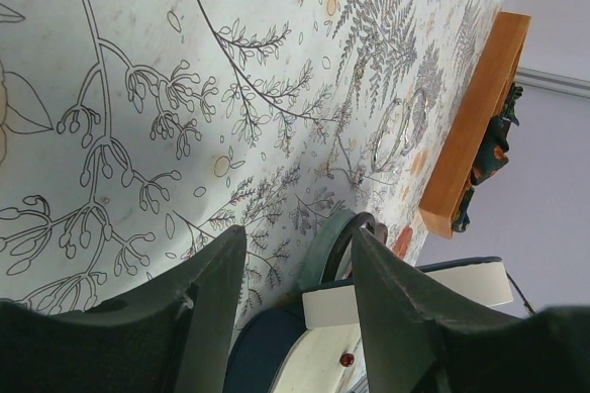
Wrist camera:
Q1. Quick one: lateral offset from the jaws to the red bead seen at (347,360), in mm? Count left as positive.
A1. -39

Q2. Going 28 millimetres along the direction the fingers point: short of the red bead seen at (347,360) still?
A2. Nope.

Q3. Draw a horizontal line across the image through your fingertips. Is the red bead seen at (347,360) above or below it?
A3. Below.

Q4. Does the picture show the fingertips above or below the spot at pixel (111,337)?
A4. Above.

